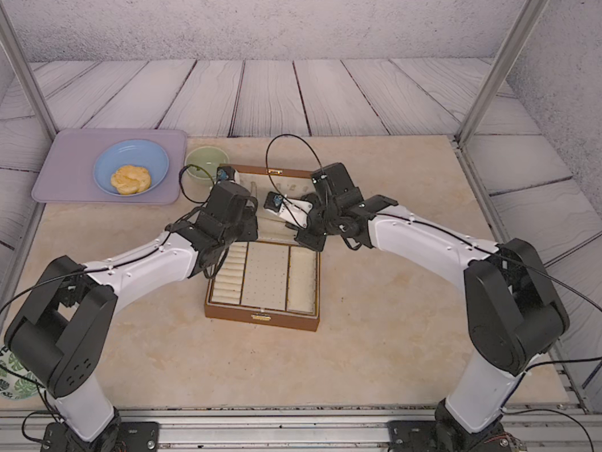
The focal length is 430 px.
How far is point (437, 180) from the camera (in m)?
1.14
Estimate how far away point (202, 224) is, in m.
0.71
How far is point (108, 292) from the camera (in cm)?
48.5
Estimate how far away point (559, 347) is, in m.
0.90
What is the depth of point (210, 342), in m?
0.86
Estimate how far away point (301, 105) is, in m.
1.18
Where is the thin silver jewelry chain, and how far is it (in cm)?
(149, 317), 90.3 cm
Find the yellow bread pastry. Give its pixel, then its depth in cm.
(129, 179), 109.6 cm
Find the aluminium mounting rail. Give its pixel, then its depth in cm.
(330, 444), 75.8 cm
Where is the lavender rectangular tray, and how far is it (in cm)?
(77, 150), 120.8 cm
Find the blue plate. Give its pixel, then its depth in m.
(127, 151), 1.190 m
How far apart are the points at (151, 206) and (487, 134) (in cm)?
92.1
